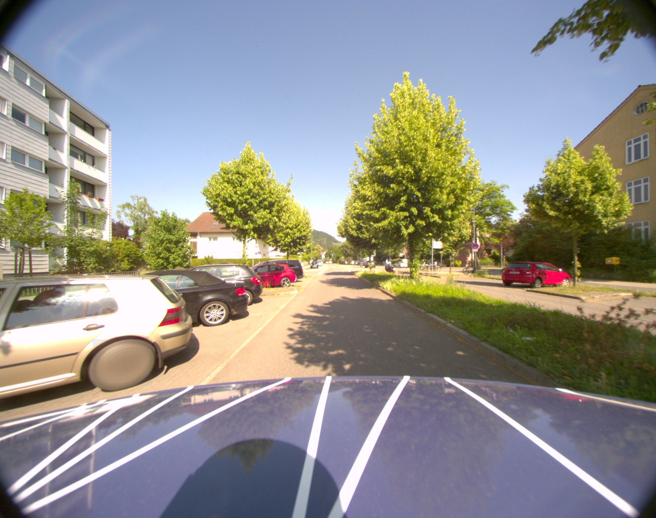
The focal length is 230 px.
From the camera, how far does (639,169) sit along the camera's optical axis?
19.1 metres

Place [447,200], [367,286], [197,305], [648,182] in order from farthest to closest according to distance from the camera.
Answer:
1. [648,182]
2. [367,286]
3. [447,200]
4. [197,305]

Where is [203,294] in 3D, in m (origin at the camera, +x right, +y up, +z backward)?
(-3.01, -0.79, -5.51)

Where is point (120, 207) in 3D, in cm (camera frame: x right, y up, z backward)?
(-4497, 1171, -4967)

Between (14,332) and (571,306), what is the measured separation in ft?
42.1

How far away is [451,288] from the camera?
30.4ft

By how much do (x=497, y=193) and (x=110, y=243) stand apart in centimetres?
5602

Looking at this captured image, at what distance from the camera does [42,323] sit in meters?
3.14

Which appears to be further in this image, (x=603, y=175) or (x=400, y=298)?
(x=603, y=175)

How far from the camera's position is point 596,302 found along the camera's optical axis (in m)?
8.67

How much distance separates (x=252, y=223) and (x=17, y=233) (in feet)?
36.5

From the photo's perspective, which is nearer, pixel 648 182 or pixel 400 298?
pixel 400 298

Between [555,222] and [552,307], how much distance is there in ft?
17.7

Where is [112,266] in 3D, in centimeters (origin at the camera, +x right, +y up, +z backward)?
(-1641, -37, -1746)

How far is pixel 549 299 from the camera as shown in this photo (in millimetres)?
9363

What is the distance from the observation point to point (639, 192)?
1917 centimetres

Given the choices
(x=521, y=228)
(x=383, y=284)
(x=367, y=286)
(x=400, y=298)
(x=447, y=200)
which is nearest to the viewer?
(x=400, y=298)

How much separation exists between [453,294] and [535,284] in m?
7.90

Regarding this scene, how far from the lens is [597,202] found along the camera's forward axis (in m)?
9.33

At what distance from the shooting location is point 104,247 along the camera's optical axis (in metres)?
15.1

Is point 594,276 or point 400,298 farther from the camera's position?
point 594,276

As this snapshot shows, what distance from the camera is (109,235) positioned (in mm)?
21572

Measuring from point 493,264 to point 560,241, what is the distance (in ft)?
92.3
